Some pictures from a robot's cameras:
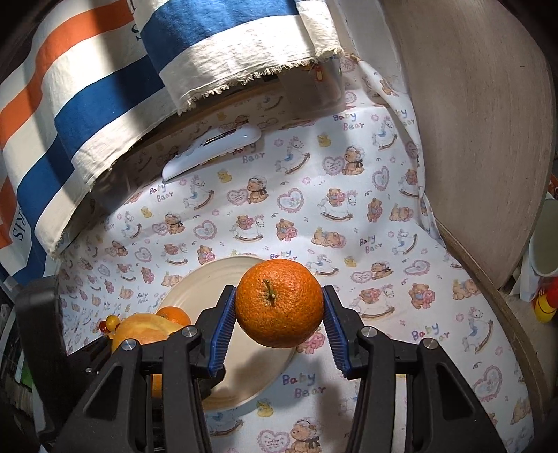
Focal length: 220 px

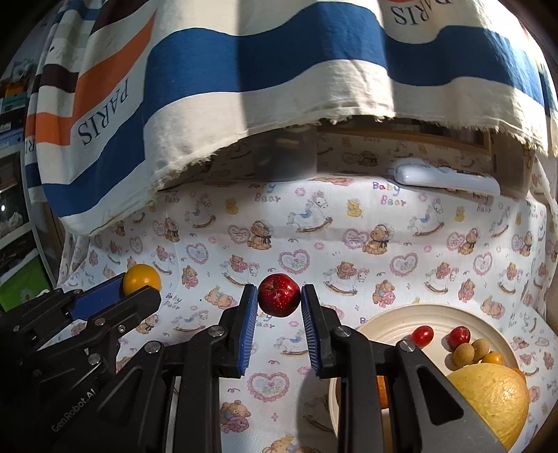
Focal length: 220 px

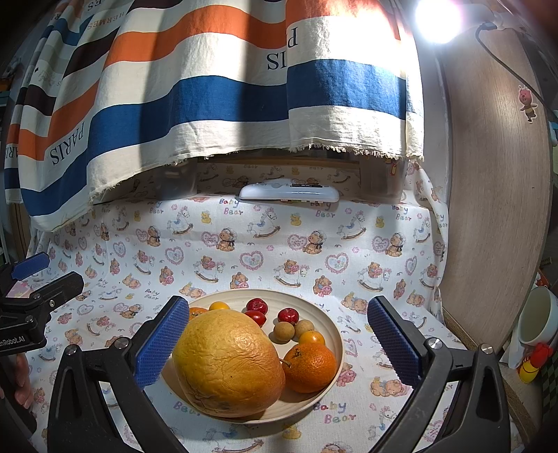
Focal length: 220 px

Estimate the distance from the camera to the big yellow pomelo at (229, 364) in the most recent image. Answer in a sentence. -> The big yellow pomelo at (229, 364) in the most recent image is at a depth of 0.106 m.
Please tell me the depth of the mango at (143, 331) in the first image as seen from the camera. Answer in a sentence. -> Relative to the camera, the mango at (143, 331) in the first image sits at a depth of 0.118 m.
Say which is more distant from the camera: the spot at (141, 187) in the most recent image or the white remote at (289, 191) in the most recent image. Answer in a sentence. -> Of the spot at (141, 187) in the most recent image and the white remote at (289, 191) in the most recent image, the camera is farther from the spot at (141, 187) in the most recent image.
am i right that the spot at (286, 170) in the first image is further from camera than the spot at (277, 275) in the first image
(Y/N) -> Y.
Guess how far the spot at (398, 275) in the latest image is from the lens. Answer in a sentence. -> The estimated depth of the spot at (398, 275) in the latest image from the camera is 0.291 m.
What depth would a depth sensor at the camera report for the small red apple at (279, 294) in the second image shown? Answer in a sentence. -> Along the camera's viewing axis, the small red apple at (279, 294) in the second image shown is 0.118 m out.
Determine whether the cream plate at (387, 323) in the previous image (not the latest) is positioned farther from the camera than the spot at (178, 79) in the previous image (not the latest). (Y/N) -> Y.
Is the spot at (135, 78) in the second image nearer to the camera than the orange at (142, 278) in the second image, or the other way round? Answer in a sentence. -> Looking at the orange at (142, 278) in the second image and the spot at (135, 78) in the second image, what sits nearer the lens is the orange at (142, 278) in the second image.
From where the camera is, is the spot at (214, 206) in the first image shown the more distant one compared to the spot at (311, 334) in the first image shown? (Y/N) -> Y.
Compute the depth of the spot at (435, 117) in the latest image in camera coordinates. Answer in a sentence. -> The scene depth at the spot at (435, 117) in the latest image is 0.264 m.
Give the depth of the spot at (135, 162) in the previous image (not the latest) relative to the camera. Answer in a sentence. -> The image puts the spot at (135, 162) in the previous image (not the latest) at a depth of 0.181 m.
